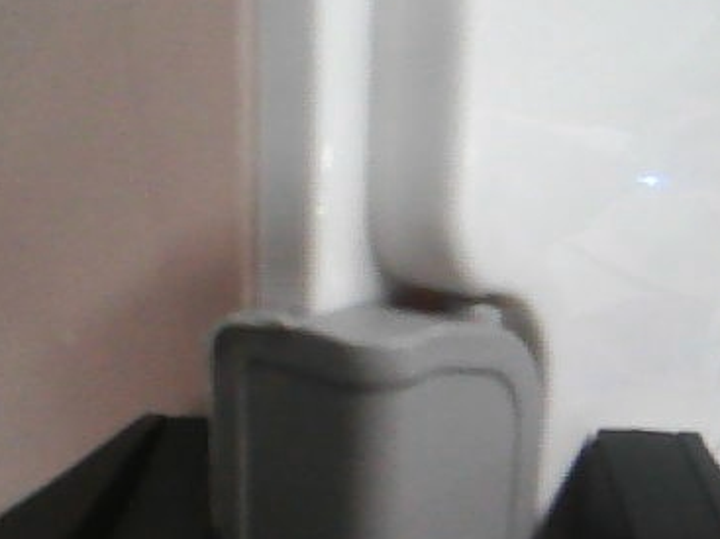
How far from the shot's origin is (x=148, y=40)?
0.101 m

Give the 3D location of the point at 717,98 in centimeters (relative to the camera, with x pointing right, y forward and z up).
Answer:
(5.0, 13.5, 2.4)

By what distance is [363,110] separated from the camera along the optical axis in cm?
9.5

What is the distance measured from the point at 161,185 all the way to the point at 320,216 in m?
0.021

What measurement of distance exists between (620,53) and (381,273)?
41mm

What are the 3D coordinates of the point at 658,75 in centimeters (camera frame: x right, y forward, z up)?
(3.6, 11.5, 2.3)

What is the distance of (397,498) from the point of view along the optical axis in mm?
88

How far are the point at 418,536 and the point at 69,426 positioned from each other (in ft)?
0.201

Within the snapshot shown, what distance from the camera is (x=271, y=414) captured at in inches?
3.42

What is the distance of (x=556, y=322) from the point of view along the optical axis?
111mm

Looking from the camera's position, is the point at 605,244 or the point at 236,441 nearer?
the point at 236,441

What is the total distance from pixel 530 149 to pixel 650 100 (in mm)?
23

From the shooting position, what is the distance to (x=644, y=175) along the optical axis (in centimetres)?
12.0

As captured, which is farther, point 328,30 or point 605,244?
point 605,244

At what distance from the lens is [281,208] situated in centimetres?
9.5

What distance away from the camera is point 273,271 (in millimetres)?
98

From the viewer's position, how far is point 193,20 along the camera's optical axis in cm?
9.6

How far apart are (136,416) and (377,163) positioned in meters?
0.048

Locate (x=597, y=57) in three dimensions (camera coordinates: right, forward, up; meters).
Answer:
(0.027, 0.110, 0.024)

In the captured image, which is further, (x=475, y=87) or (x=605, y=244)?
(x=605, y=244)

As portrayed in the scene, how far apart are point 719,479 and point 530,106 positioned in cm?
4.3
